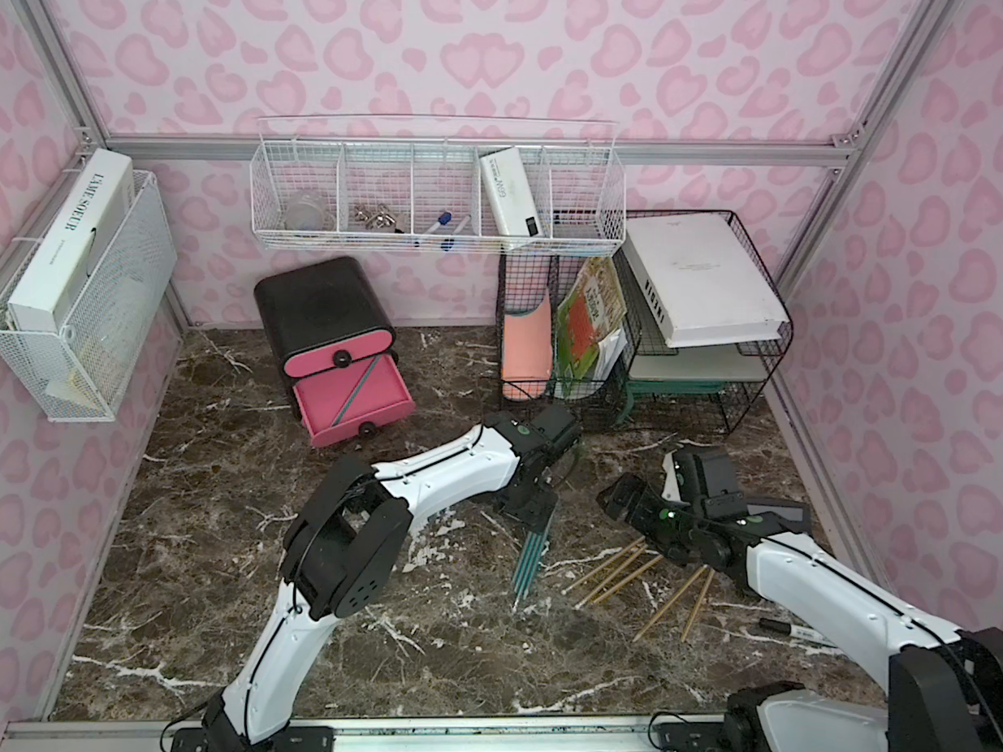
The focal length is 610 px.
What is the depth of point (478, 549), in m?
0.929
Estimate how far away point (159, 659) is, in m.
0.833
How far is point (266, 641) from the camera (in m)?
0.609
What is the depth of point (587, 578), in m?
0.899
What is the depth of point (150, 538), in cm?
94.5
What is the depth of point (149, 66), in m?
0.887
